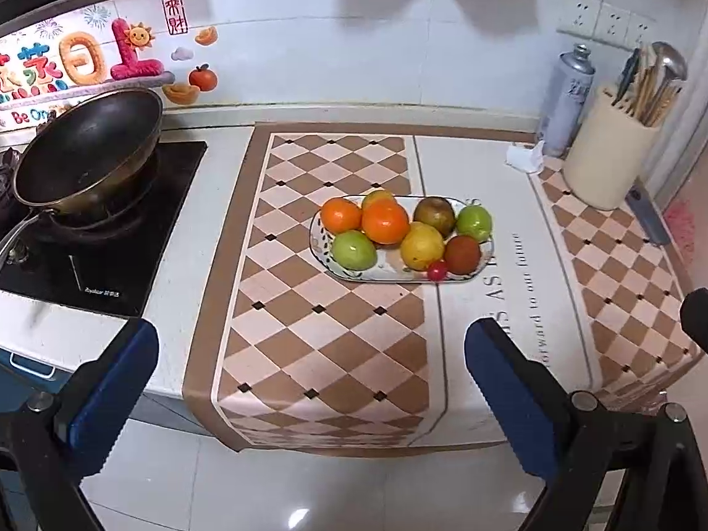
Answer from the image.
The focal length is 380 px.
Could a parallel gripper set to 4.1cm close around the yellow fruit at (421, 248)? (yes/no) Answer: No
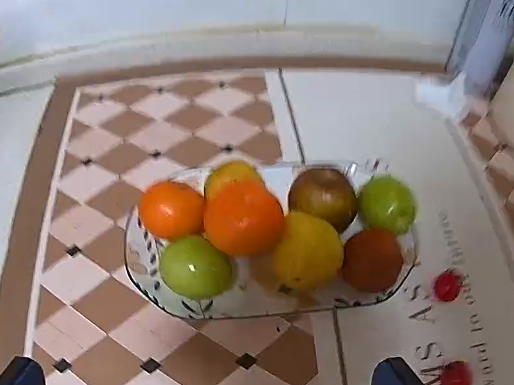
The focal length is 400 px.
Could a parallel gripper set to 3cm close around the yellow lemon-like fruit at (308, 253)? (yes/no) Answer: No
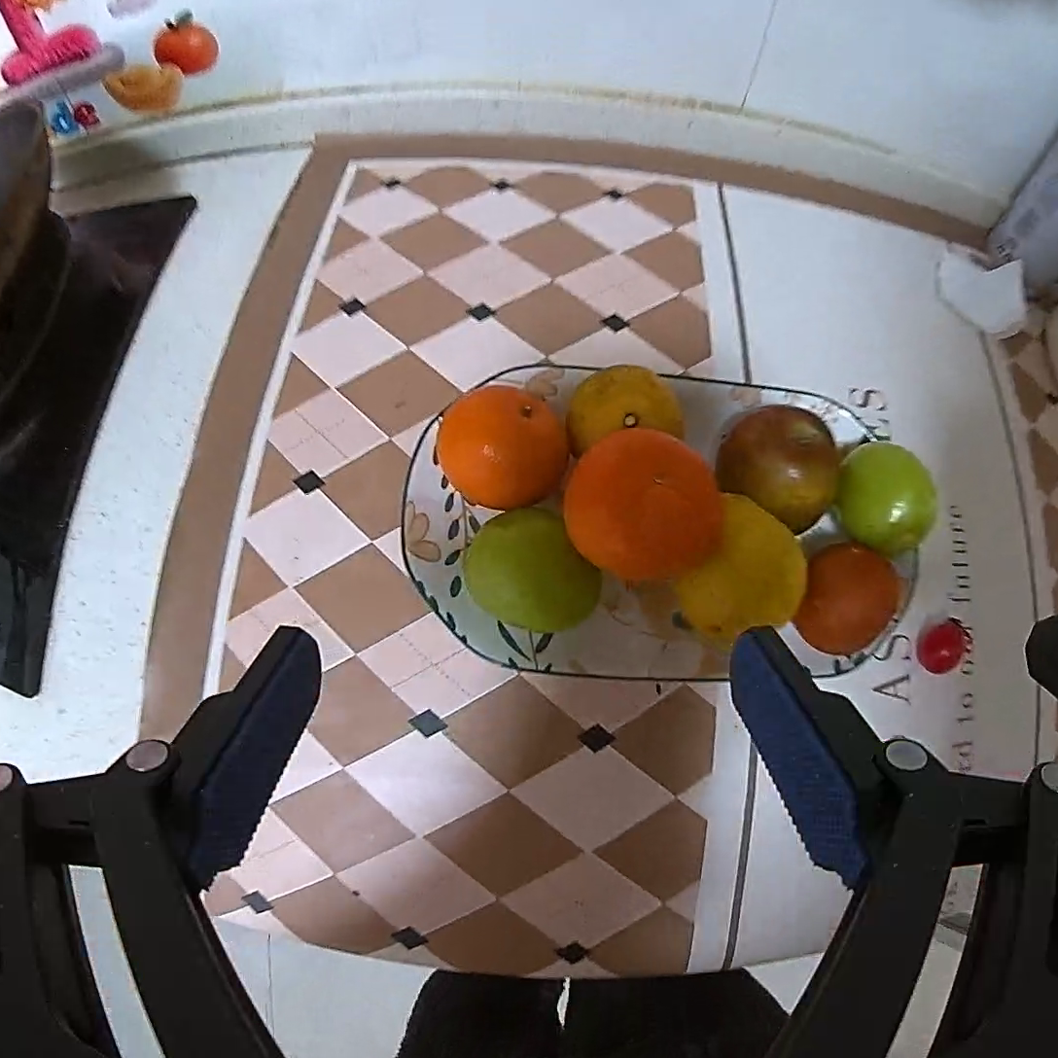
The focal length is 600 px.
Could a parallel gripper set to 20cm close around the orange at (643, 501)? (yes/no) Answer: Yes
